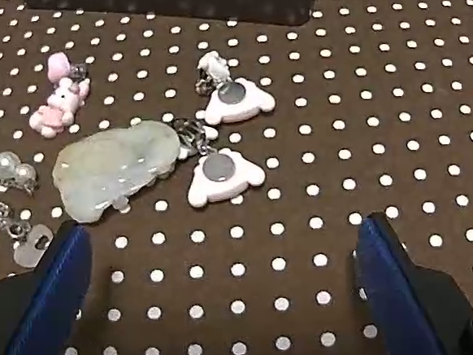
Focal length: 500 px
Q: After a left-right mirror of this image, would the jade pendant sit in the right or left half?
A: right
Q: To move the jade pendant away from the middle of the image, do I slide it right or left?
A: left
